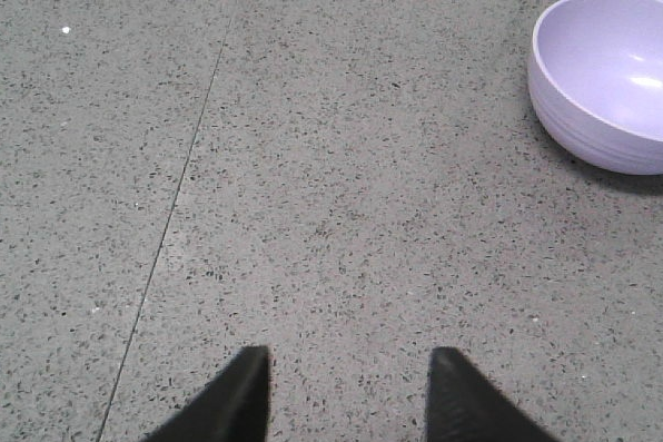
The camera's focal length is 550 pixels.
How far are the fingers' ends from the bowl? Around 34.5cm to the bowl.
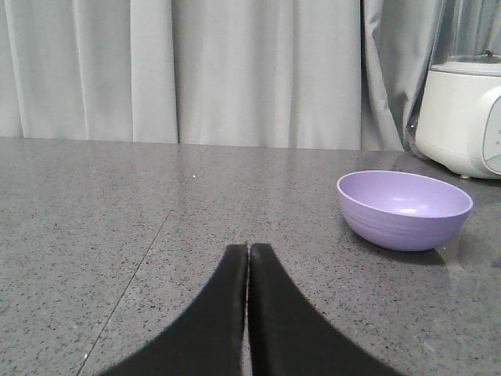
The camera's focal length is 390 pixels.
How far are the fingers' ends from the lavender bowl? Around 29.0cm to the lavender bowl.
